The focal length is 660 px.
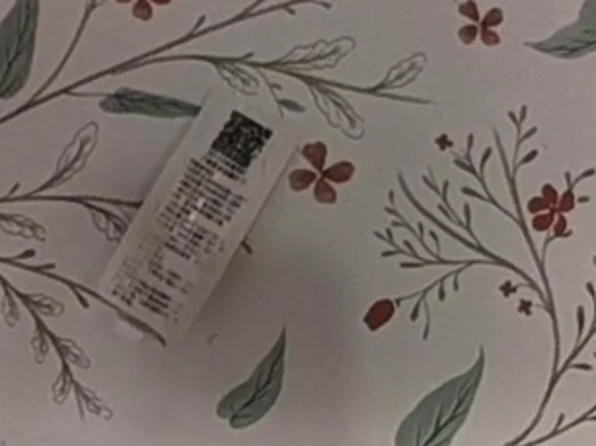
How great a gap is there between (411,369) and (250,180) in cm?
5.9

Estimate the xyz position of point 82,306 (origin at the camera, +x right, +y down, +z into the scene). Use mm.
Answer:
(-52, 20, 155)

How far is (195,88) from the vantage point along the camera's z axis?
155mm

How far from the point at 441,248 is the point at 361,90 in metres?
0.042

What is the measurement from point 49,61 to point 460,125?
0.103 meters

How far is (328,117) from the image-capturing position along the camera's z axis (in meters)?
0.155

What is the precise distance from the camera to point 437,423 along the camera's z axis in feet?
0.514

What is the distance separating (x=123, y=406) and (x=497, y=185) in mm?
106

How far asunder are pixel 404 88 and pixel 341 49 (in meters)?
0.018

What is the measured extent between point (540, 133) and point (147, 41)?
99mm

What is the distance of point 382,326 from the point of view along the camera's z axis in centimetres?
15.6

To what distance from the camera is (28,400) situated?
15.5 cm

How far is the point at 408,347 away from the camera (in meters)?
0.156

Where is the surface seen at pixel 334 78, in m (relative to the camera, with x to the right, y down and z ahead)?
(0.008, -0.034, 0.155)

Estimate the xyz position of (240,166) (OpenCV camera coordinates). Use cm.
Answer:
(-1.3, -1.3, 15.3)

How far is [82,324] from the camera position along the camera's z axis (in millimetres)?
155

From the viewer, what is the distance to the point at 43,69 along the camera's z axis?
0.155 meters

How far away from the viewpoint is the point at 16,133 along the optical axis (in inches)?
6.09
